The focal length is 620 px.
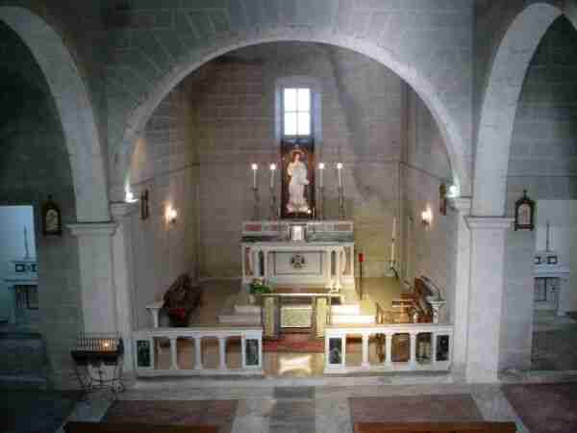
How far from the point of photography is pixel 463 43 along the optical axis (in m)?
8.06

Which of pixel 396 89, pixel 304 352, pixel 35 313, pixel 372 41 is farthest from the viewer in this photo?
pixel 396 89

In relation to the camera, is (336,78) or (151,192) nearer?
(151,192)

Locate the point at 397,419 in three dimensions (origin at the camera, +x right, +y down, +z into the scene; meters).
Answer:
(1.40, 2.60, 7.98)

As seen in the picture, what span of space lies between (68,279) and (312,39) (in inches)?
187

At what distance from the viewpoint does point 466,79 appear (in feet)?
26.7

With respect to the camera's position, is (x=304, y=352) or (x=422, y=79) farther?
(x=304, y=352)

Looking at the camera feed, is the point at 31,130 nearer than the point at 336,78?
Yes

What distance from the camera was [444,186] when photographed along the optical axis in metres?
9.51

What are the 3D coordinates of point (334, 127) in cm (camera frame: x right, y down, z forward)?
(109, -213, 1487)

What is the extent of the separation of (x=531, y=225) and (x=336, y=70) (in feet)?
23.7

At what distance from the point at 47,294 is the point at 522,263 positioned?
22.4 feet

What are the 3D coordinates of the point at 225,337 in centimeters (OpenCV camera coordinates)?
(-91, 175, 902)

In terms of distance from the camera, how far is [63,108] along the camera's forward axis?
25.7 feet

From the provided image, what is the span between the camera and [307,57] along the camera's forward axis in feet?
47.8

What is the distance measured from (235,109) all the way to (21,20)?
8413mm

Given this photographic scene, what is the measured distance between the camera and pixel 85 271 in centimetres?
866

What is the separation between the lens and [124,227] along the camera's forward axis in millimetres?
8625

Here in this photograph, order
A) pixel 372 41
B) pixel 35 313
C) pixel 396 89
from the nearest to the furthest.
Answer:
pixel 372 41 < pixel 35 313 < pixel 396 89

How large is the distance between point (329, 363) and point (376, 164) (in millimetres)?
6934

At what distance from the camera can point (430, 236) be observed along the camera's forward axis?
36.0 ft

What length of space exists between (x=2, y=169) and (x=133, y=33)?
2.73 m

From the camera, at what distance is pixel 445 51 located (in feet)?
26.5
